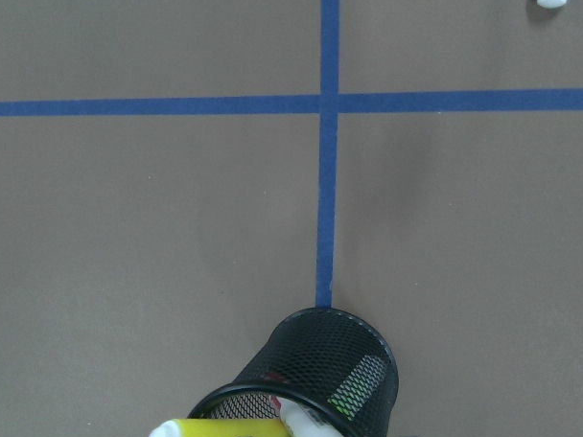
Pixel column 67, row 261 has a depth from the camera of 12.6 inches.
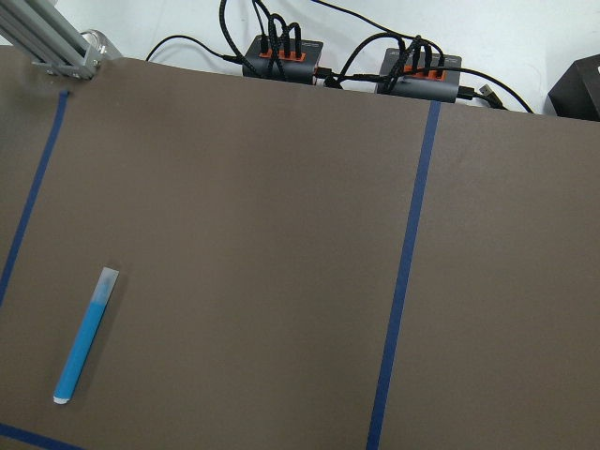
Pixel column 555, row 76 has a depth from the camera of 21.0 inches.
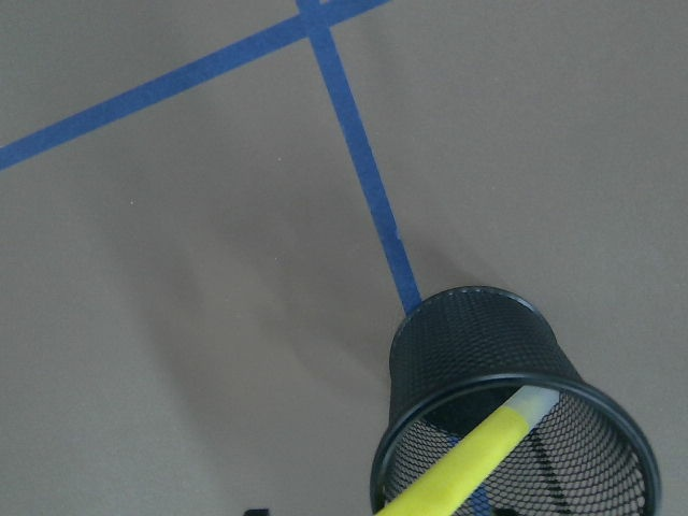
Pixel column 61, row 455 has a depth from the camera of 11.7 inches.
